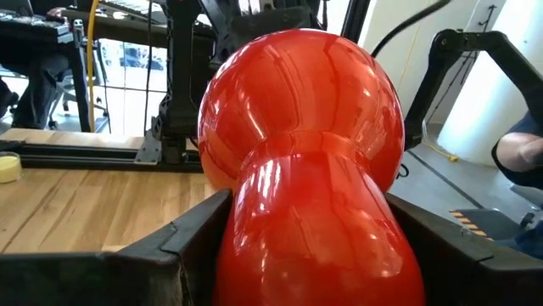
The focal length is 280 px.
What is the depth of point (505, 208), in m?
2.295
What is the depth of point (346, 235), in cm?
6.4
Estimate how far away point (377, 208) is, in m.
0.074
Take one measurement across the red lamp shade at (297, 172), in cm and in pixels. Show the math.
Physical span ≈ 8.2 cm
Opposite edges: (210, 181), (399, 163)
Apparent span = √((399 - 210)² + (181 - 163)²) = 190 px
